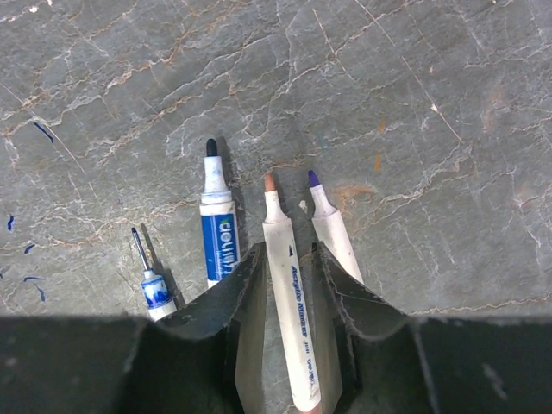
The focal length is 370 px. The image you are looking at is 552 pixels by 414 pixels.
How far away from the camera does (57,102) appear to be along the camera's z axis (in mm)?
162

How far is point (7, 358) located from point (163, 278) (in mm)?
137

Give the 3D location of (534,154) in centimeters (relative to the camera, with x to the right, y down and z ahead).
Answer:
(11.9, -2.4, 16.5)

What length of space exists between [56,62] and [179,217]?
8.3cm

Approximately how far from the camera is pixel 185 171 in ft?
0.54

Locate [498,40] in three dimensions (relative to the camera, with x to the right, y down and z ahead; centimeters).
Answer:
(9.9, -7.4, 16.0)

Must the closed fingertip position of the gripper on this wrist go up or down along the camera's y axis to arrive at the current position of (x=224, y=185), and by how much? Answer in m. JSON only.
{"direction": "up", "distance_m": 0.027}

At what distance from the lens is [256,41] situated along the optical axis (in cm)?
16.0

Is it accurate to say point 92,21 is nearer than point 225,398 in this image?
No

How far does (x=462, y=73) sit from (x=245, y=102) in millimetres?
97

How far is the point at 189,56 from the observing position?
160mm

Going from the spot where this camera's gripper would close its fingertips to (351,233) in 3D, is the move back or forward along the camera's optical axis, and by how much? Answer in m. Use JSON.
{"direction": "forward", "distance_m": 0.019}

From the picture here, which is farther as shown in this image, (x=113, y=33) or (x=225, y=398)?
(x=113, y=33)

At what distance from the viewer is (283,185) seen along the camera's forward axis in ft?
0.55

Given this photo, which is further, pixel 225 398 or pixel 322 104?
pixel 322 104

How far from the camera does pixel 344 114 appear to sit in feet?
0.53

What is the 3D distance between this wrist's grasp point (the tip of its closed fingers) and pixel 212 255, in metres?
0.03

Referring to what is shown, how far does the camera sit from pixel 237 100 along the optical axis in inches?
6.38

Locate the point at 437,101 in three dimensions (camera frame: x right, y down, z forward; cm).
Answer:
(7.2, -4.7, 16.2)

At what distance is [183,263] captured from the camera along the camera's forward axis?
0.556ft

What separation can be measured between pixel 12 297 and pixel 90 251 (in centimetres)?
4.1

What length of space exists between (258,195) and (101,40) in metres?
0.09

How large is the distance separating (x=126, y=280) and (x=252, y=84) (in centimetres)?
10.4

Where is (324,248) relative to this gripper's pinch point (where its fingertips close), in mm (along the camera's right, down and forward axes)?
(12, -2, -16)

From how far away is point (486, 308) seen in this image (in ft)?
0.56
